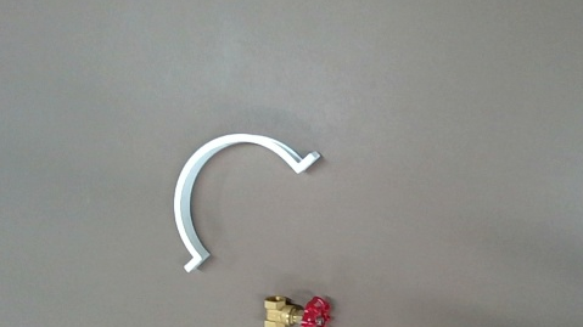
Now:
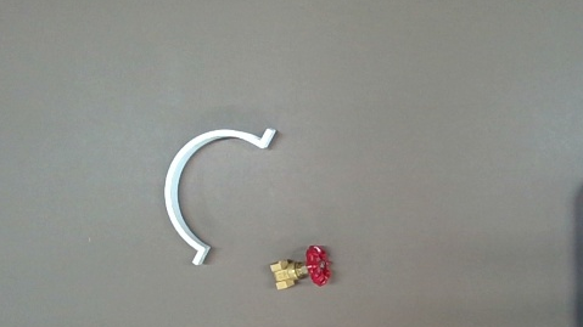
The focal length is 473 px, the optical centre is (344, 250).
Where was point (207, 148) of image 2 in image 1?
[240, 148]
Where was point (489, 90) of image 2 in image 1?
[582, 194]
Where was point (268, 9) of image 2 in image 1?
[358, 11]
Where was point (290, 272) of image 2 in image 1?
[283, 316]
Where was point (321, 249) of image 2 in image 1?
[326, 303]
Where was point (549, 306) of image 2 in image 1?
out of view
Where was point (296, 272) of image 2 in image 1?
[289, 319]
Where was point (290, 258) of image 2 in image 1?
[290, 297]
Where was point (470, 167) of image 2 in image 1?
[525, 272]
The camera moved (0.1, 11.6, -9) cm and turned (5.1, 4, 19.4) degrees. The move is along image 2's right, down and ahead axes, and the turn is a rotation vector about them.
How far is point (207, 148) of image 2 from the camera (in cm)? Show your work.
In image 1: (240, 148)
Lens distortion: small
Corrected for the turn = (240, 148) rotated by (-5.1, -4, -19.4) degrees = (185, 235)
Disparity in y = 235 - 148 = 87 px
Pixels from centre = 235 - 250 = -15 px
Depth = (focal length × move down - pixels from centre × move ahead) / disparity = (473 × 11.6 - (-15) × (-9)) / 87 = (5486.8 - 135) / 87 = 5351.8 / 87 = 61.5 cm
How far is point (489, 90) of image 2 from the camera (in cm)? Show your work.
In image 1: (582, 194)
Lens distortion: small
Corrected for the turn = (582, 194) rotated by (-5.1, -4, -19.4) degrees = (516, 170)
Disparity in y = 170 - 90 = 80 px
Pixels from centre = 170 - 250 = -80 px
Depth = (focal length × move down - pixels from centre × move ahead) / disparity = (473 × 11.6 - (-80) × (-9)) / 80 = (5486.8 - 720) / 80 = 4766.8 / 80 = 59.6 cm
